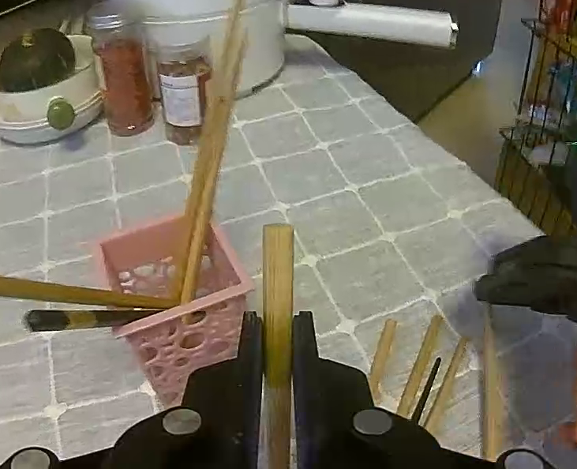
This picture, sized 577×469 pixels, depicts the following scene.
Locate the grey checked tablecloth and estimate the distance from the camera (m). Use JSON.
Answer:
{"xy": [345, 182], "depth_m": 0.477}

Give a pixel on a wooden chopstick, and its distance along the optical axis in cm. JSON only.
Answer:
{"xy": [279, 277], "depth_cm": 13.4}

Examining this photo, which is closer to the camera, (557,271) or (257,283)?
(557,271)

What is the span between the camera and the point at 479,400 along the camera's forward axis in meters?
0.304

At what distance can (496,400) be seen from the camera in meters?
0.301

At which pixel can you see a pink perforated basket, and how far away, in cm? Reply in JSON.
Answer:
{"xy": [195, 317], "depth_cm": 25.5}

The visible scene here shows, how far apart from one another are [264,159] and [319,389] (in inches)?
16.88

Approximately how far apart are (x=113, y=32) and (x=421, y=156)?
35.4 centimetres

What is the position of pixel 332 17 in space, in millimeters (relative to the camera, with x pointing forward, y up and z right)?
(544, 260, 54)

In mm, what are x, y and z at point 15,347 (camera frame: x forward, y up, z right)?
(338, -92, -217)

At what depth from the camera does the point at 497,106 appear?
1226mm

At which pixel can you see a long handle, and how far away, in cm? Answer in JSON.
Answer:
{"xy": [381, 23], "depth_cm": 53.7}

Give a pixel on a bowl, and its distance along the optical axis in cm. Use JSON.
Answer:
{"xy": [46, 95], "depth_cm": 48.0}

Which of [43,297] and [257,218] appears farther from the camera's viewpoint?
[257,218]

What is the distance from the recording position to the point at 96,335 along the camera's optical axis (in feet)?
1.152

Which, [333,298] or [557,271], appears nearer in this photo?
[557,271]

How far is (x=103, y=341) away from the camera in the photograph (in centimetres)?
34.8

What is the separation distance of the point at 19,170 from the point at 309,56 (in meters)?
0.427

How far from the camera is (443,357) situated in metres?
0.333

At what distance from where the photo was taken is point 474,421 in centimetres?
29.4

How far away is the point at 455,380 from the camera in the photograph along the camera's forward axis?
0.318 meters

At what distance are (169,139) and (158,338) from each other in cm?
32.7
